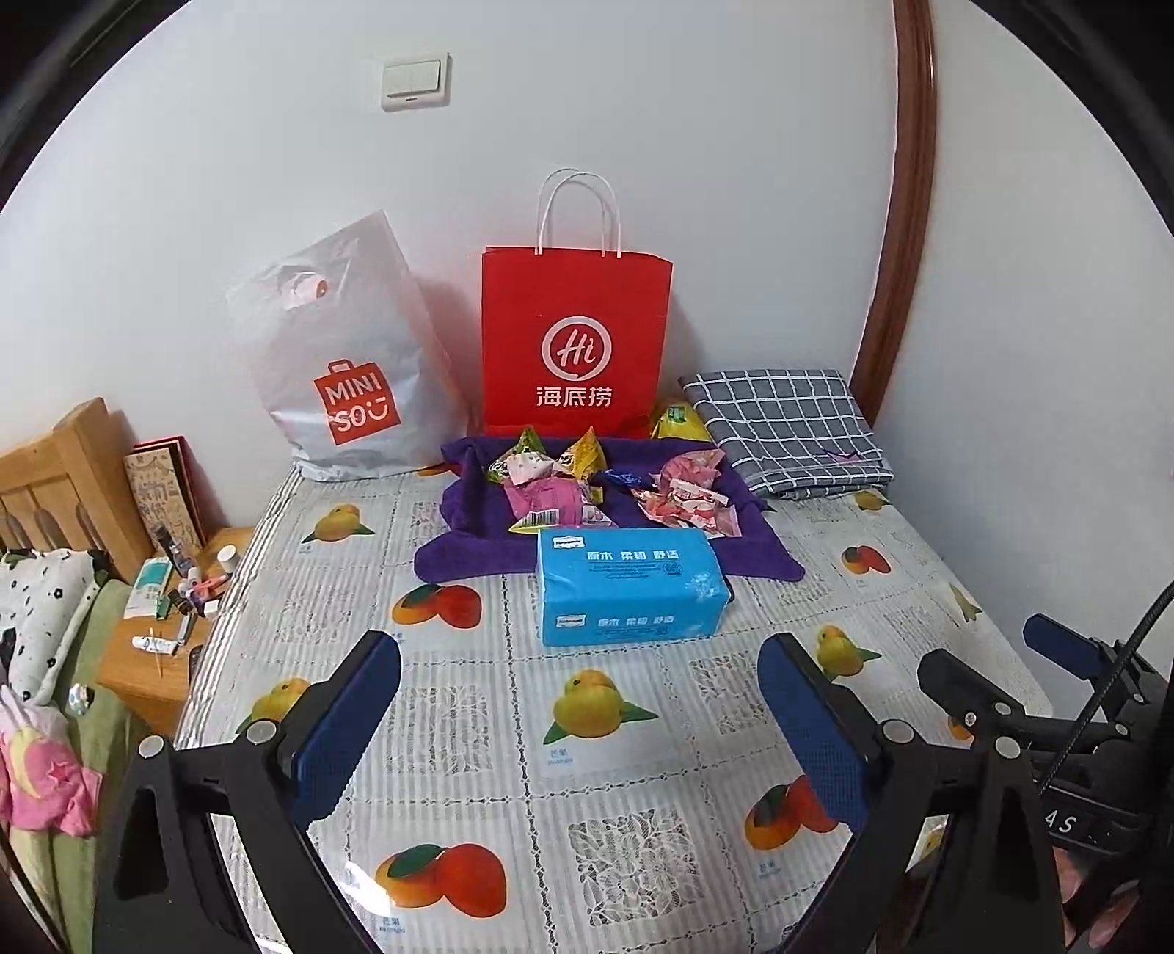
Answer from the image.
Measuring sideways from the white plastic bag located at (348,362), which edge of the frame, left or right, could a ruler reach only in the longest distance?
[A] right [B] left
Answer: [A] right
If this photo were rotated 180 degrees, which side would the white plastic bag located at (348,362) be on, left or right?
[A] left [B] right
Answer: [B] right
